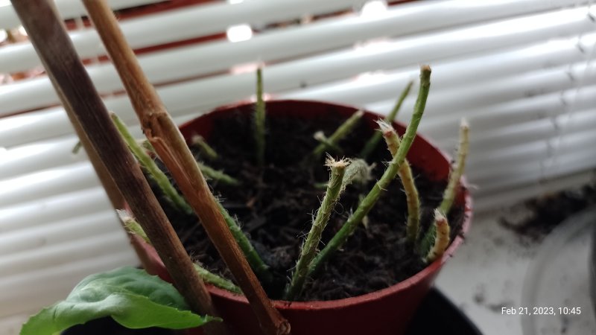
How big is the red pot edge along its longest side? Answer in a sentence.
Taking its longest dimension, the red pot edge measures about 108 millimetres.
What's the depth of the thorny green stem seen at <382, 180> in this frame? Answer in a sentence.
The distance between the lens and the thorny green stem seen at <382, 180> is 254 millimetres.
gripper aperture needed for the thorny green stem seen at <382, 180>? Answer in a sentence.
In reality, the thorny green stem seen at <382, 180> is 3 millimetres wide.
